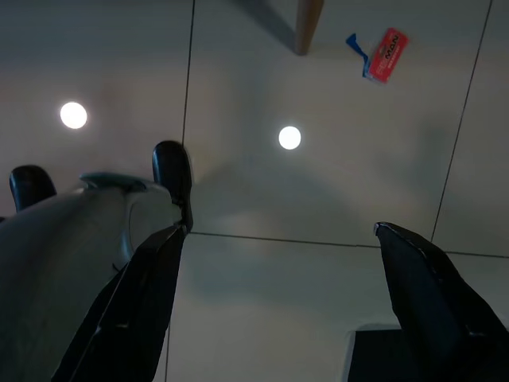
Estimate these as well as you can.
> In 'the wooden table leg at [310, 11] is ___ the camera than the red tag at [384, 60]', which phrase, closer to or farther from, would make the sentence wrong?
farther from
> For the red tag at [384, 60] and the wooden table leg at [310, 11] to be equally far from the camera by moving only the red tag at [384, 60], should the red tag at [384, 60] go toward the camera or away from the camera?
toward the camera
